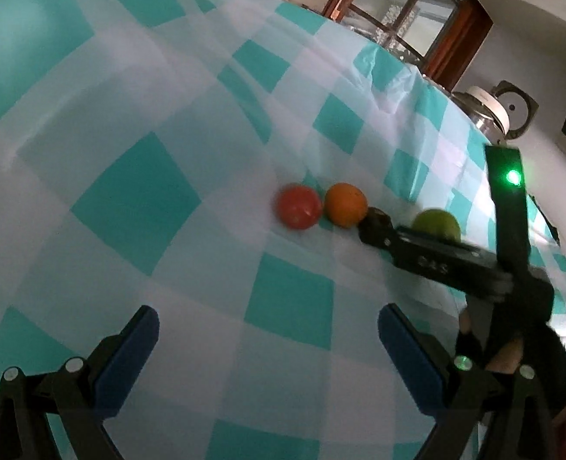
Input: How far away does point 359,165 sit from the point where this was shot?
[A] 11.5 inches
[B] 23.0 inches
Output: [A] 11.5 inches
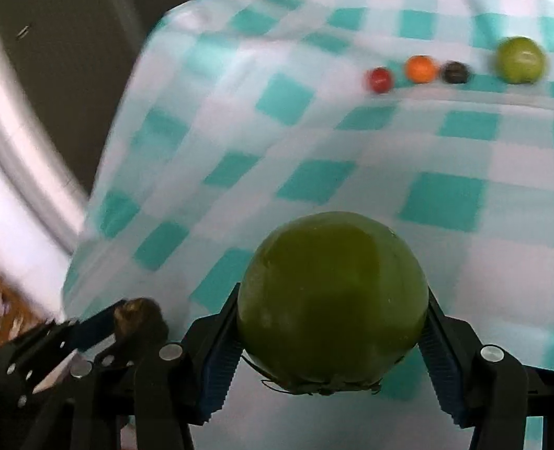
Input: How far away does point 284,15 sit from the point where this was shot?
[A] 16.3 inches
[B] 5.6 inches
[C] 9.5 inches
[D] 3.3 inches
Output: [A] 16.3 inches
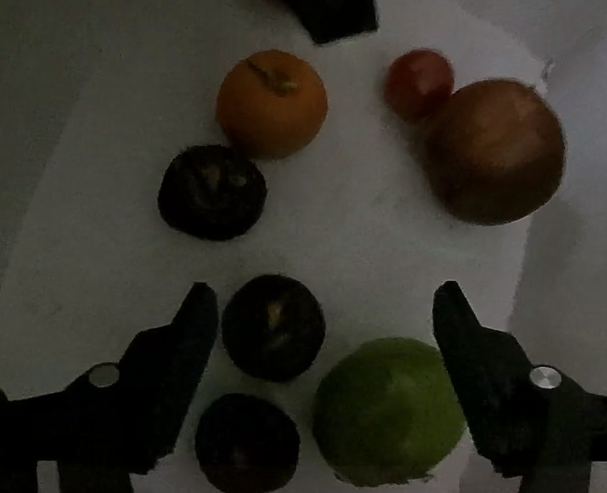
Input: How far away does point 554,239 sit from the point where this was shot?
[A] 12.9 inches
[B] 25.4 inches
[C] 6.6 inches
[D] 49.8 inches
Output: [C] 6.6 inches
